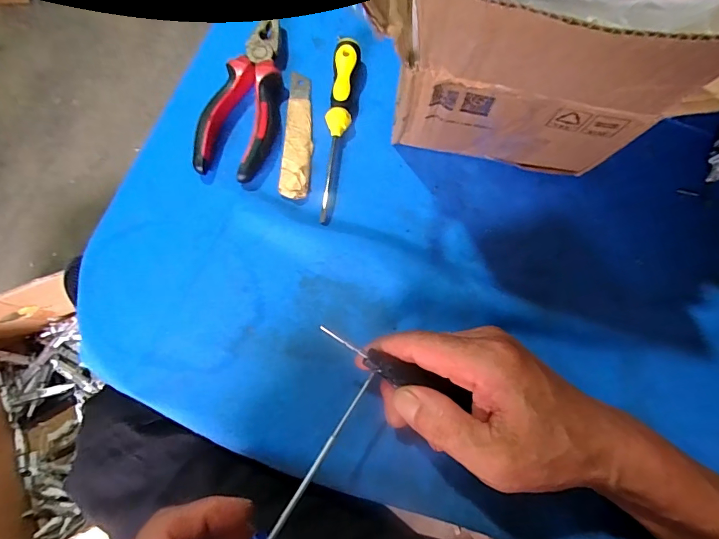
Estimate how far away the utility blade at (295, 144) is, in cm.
33.6
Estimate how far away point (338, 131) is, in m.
0.320
